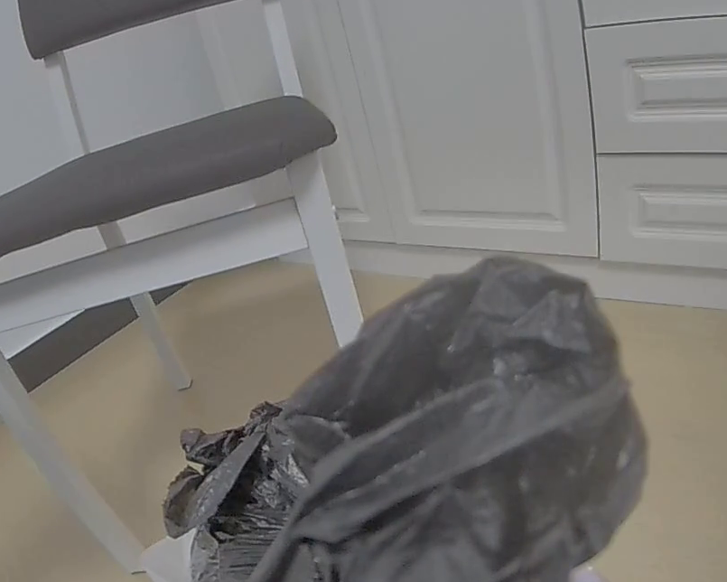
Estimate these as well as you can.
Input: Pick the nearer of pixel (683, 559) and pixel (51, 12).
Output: pixel (683, 559)
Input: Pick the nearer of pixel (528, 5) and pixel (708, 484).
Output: pixel (708, 484)
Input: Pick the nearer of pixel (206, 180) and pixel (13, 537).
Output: pixel (206, 180)
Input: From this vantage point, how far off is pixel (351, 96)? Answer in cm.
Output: 82.0 centimetres
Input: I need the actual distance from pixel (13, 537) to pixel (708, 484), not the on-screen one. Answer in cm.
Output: 92.4 centimetres
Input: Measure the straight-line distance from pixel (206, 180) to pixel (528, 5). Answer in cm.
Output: 54.4 centimetres
